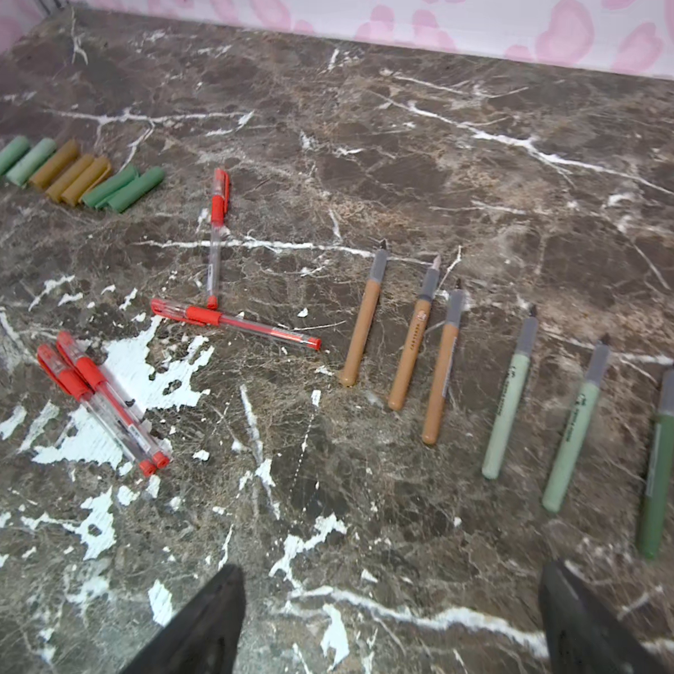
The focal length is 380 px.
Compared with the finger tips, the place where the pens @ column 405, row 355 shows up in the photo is higher.
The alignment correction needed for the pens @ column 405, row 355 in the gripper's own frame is 1 cm right and 4 cm down.
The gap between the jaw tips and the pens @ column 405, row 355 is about 18 cm.
